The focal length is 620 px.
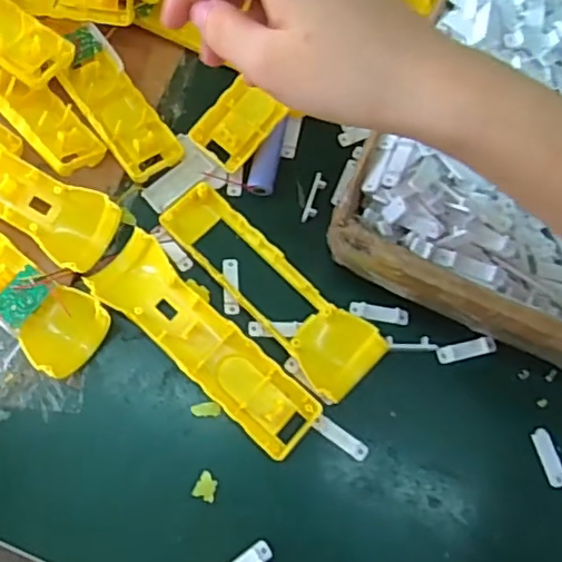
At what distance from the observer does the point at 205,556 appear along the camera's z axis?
37.5 cm

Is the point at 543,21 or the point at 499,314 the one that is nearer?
the point at 499,314

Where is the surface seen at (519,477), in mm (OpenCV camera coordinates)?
(141, 116, 403)

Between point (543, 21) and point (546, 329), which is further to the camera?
point (543, 21)

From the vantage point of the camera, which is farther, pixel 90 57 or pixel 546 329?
pixel 90 57

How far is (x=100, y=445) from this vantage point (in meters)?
0.387

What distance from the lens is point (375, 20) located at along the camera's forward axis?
0.225m

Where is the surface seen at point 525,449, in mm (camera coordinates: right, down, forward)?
(147, 100, 407)

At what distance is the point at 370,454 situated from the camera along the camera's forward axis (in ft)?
1.301

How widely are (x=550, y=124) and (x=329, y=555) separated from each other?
0.899ft

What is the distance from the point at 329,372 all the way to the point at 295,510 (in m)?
0.082

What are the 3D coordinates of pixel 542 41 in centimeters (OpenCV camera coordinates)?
(15.7, -14.5, 37.9)

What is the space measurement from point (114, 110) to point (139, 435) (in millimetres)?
224

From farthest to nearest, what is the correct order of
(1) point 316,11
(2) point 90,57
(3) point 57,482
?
(2) point 90,57
(3) point 57,482
(1) point 316,11

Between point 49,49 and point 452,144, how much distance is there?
0.298 meters

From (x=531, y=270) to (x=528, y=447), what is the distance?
10.9 cm

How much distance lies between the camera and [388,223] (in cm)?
36.1

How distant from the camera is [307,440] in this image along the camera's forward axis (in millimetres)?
391

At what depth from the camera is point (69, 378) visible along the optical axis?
393 mm

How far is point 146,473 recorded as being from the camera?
0.386m

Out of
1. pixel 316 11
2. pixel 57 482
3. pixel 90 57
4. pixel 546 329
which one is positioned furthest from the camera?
pixel 90 57

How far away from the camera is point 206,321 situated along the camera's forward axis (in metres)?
0.394

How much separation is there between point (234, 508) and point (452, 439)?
140 millimetres
